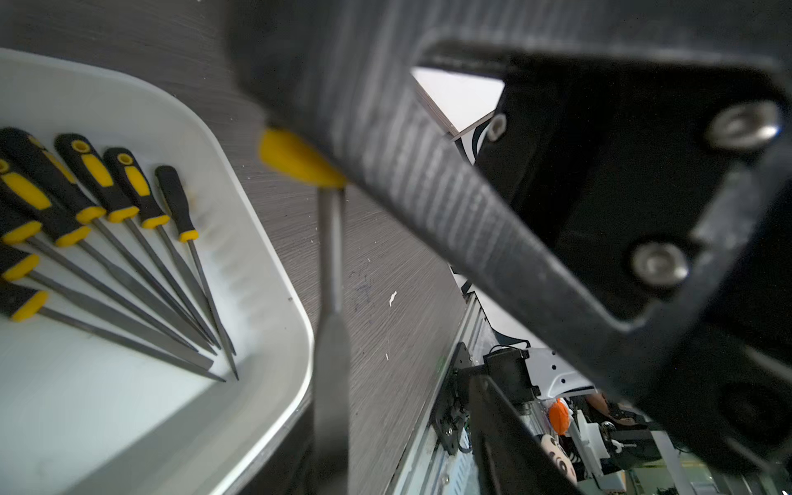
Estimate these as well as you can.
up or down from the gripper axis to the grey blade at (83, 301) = Down.
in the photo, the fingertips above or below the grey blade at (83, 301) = Below.
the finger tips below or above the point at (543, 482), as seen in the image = Above.
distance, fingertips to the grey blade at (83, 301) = 0.215 meters.
